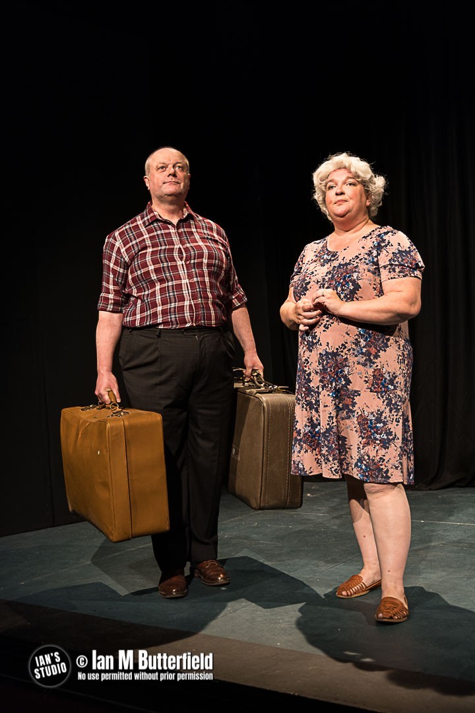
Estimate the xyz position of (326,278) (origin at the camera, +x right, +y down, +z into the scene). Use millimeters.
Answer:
(287, -251, 2607)

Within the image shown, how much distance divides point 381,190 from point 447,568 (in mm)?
1474

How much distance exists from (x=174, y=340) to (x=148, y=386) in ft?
0.63

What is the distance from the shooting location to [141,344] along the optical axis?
114 inches

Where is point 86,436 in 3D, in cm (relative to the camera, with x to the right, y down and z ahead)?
(-52, 27, 277)

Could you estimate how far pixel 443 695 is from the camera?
2.01m

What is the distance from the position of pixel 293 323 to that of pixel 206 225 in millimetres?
620

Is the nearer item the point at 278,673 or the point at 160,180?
the point at 278,673

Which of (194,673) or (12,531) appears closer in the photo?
(194,673)

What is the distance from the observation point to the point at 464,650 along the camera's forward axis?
90.3 inches

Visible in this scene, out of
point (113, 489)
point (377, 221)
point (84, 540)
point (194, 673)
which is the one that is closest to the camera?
point (194, 673)

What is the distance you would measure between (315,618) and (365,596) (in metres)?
0.27

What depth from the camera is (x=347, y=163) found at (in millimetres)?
2609

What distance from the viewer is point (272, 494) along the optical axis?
9.37 feet

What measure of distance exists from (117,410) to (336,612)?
100 cm

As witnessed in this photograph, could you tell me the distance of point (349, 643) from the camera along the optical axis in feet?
7.93

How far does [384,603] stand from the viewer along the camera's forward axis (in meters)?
2.58

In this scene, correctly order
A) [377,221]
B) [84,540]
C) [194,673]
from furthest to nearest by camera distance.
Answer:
[377,221]
[84,540]
[194,673]

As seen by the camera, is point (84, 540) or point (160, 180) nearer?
point (160, 180)

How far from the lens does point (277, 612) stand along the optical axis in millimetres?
2746

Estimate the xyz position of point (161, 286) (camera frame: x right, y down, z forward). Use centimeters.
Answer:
(-27, -25, 291)

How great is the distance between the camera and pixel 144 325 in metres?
2.89

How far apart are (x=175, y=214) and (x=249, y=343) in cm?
57
